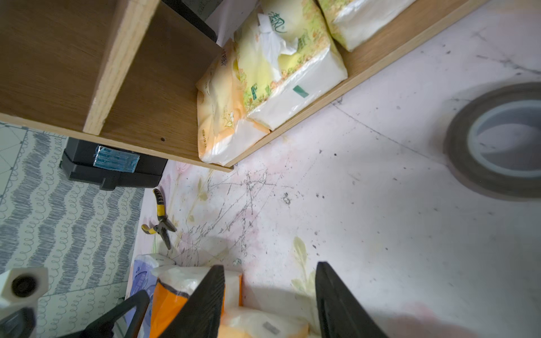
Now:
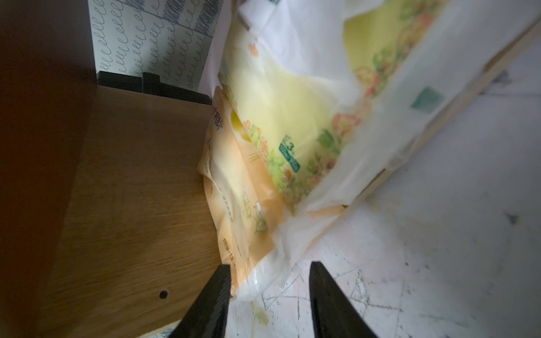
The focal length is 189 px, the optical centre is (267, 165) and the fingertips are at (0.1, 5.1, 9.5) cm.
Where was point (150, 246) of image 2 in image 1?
[159, 113]
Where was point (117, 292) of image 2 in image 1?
[140, 125]
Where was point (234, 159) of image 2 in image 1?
[226, 86]
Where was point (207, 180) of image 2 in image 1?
[201, 94]
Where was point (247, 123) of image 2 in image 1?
[241, 70]
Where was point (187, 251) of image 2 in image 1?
[178, 126]
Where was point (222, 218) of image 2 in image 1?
[206, 117]
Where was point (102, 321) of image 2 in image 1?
[132, 132]
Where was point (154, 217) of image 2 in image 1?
[163, 99]
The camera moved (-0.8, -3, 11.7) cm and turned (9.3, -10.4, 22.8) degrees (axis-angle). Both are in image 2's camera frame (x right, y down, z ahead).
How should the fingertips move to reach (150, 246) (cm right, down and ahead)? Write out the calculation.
In image 1: (159, 113)
Lens distortion: small, but non-square pixels can throw off triangulation
Estimated depth ≈ 14.2 cm
Right of the camera ≈ -8.8 cm
Down from the camera ≈ 5.7 cm
From the fingertips = (right, down, depth) - fingertips = (-8.8, 5.7, 14.2) - (0.1, 5.1, 9.5) = (-8.9, 0.6, 4.7) cm
Between the fingers? no
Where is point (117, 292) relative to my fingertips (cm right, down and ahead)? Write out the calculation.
In image 1: (140, 125)
Lens distortion: small, but non-square pixels can throw off triangulation
Estimated depth ≈ 11.7 cm
Right of the camera ≈ -9.3 cm
Down from the camera ≈ 7.4 cm
From the fingertips = (right, down, depth) - fingertips = (-9.3, 7.4, 11.7) - (0.1, 5.1, 9.5) = (-9.4, 2.3, 2.2) cm
Between the fingers? no
